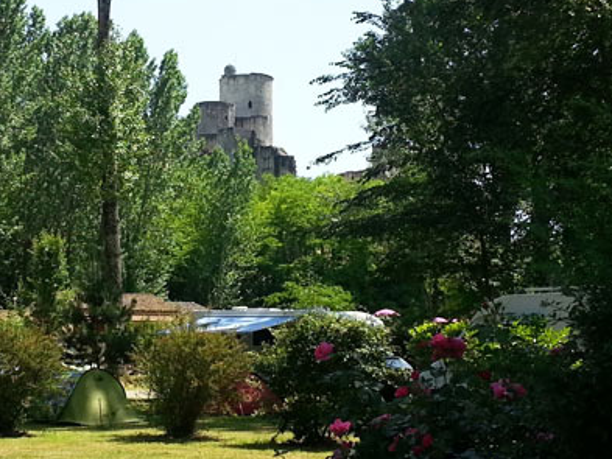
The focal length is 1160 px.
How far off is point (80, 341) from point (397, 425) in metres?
18.6

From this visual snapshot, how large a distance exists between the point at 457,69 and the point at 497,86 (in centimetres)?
197

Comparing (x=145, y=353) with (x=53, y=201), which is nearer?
(x=145, y=353)

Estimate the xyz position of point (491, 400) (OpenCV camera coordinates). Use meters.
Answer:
(0.73, 0.68, 4.76)

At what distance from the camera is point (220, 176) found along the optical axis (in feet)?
196

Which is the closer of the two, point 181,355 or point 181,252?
point 181,355

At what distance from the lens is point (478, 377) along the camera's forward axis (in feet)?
17.0

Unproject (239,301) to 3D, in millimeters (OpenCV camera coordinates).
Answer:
(-3678, 3901, 63415)

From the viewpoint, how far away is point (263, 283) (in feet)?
211

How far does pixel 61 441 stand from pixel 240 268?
45.7m

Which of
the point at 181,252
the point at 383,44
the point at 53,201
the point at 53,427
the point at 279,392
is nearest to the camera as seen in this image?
the point at 279,392

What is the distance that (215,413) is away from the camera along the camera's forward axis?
21.2m

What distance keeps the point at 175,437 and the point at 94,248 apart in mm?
28283

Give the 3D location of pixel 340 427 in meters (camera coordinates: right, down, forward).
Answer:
(0.16, 0.93, 5.58)

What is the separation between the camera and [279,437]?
54.6ft

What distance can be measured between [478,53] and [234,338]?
265 inches

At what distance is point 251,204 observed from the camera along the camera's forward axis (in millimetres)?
63430

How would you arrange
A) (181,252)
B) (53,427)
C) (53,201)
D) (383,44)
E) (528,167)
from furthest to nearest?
(181,252) → (53,201) → (383,44) → (53,427) → (528,167)

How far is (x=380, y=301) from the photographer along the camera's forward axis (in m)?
50.5

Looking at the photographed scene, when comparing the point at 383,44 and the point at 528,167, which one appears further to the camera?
the point at 383,44

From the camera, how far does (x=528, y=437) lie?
3914 millimetres

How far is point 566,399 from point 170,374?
14.0 metres

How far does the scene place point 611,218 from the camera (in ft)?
11.3
